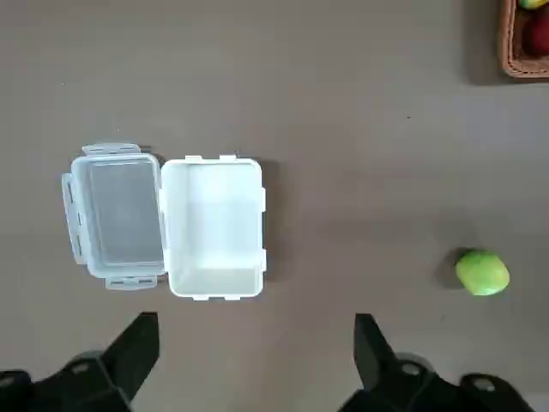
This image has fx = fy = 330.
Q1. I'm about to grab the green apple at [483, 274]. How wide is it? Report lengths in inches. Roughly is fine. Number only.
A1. 3

